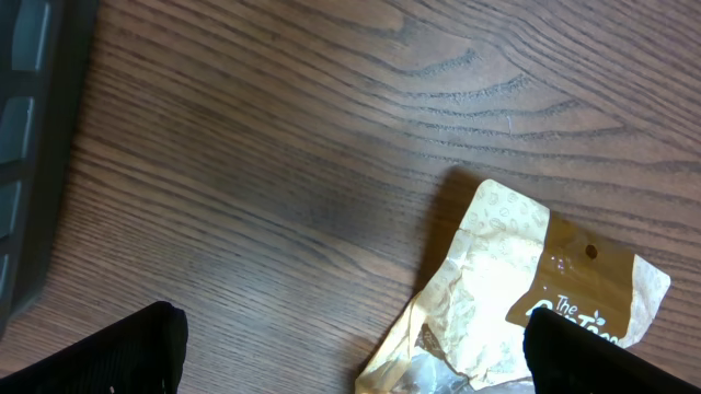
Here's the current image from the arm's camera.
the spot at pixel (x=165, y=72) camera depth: 180 mm
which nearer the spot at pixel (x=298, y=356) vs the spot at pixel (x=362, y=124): The spot at pixel (x=362, y=124)
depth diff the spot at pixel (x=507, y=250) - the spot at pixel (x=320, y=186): -27 mm
